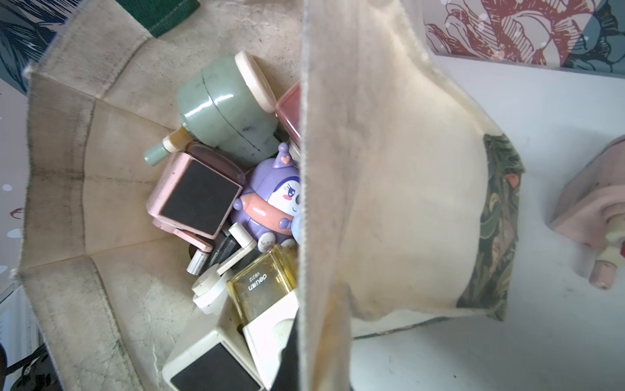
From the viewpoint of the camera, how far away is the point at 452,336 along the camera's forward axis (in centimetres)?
20.0

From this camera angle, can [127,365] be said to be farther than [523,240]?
No

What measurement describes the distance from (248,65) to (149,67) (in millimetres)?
81

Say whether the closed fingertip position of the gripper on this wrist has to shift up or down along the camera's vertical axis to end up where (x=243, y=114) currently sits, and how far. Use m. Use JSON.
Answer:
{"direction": "up", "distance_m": 0.107}

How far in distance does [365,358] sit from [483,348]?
10.2cm

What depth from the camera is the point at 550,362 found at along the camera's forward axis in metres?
0.175

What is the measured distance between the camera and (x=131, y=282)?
182 millimetres

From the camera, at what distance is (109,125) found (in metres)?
0.178

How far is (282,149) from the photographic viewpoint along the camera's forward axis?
198mm

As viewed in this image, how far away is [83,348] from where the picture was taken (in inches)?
5.72

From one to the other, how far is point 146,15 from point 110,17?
1.9 centimetres

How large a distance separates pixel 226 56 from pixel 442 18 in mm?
430

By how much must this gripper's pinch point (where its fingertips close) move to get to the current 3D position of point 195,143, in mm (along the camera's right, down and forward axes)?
(-94, -88, 81)

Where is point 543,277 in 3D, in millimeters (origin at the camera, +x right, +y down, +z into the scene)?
(216, 72, 203)

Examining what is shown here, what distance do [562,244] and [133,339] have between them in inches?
15.11

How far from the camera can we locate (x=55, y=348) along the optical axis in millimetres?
138

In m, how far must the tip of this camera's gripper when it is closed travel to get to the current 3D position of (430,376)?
0.172

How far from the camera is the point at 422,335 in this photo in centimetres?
20.6

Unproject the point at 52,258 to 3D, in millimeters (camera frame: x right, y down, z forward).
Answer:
(-182, 43, 154)

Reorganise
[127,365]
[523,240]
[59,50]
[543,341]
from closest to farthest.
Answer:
[59,50] < [127,365] < [543,341] < [523,240]

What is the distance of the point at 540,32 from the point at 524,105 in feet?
0.428

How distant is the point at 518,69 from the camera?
0.333 meters

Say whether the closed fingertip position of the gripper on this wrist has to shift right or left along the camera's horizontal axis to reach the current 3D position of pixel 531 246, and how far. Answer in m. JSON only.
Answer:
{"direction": "right", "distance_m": 0.218}

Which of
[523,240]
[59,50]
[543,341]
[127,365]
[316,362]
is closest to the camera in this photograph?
[316,362]

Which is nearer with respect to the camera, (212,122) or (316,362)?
(316,362)

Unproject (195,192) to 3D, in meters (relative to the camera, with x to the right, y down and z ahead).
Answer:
(-0.094, -0.001, 0.178)

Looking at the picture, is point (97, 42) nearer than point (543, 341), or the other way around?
point (97, 42)
